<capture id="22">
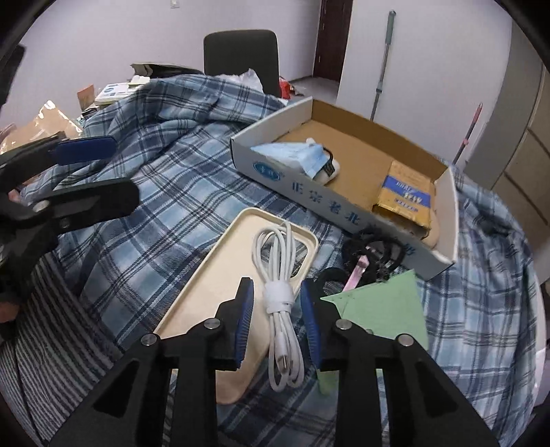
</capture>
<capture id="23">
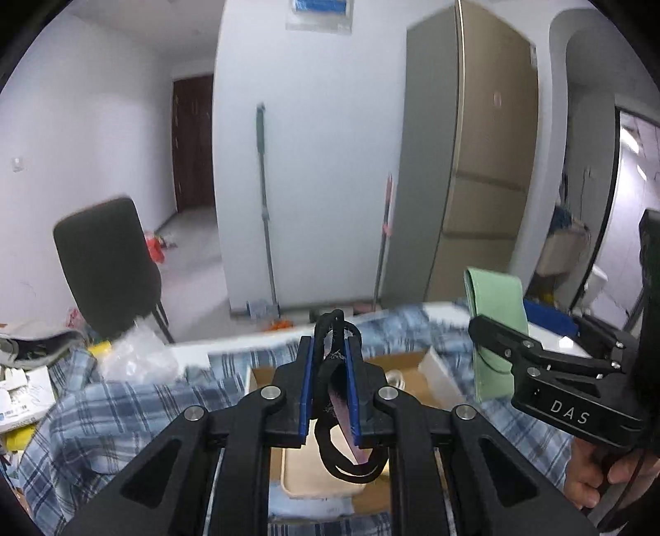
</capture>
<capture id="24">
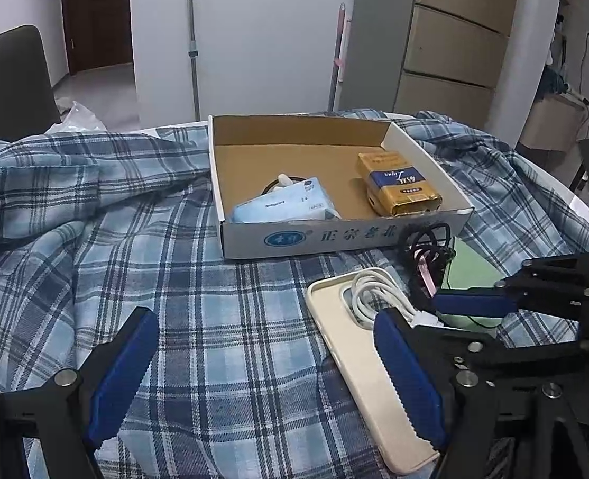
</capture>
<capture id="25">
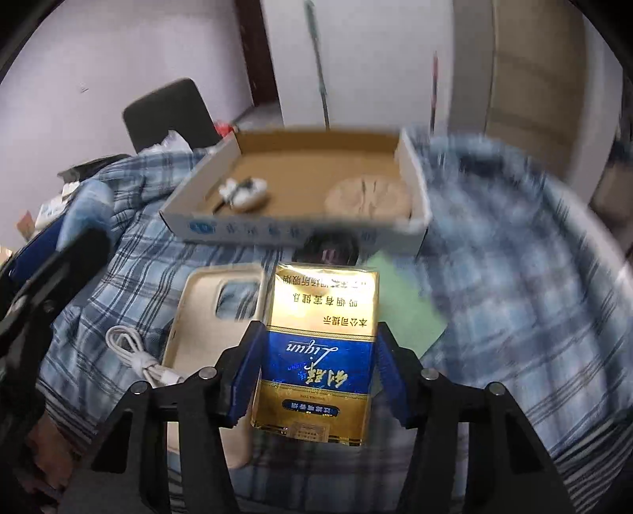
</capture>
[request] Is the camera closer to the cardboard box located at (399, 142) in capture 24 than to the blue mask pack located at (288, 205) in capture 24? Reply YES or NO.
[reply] NO
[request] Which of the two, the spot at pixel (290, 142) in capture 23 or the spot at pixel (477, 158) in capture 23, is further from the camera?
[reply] The spot at pixel (290, 142) in capture 23 is further.
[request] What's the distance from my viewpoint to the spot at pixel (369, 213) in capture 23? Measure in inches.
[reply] Estimated at 52.9 in.
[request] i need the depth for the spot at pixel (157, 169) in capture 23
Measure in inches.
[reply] Depth: 99.9 in.
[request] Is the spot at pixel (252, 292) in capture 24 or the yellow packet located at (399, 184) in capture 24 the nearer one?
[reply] The closer one is the spot at pixel (252, 292) in capture 24.
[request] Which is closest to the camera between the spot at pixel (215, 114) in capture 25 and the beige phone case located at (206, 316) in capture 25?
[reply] The beige phone case located at (206, 316) in capture 25, by the look of it.
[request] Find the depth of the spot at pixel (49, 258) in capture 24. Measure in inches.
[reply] Roughly 7.5 in.
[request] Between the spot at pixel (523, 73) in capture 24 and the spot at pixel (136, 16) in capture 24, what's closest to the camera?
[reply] The spot at pixel (136, 16) in capture 24 is the nearer one.
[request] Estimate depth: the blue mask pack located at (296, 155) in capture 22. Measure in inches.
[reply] About 7.0 in from the camera.
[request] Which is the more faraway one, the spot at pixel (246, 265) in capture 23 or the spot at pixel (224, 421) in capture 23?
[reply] It would be the spot at pixel (246, 265) in capture 23.
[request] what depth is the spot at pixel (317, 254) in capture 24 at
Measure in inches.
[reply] Approximately 10.6 in.
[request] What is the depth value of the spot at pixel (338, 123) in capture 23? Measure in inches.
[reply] Roughly 41.9 in.
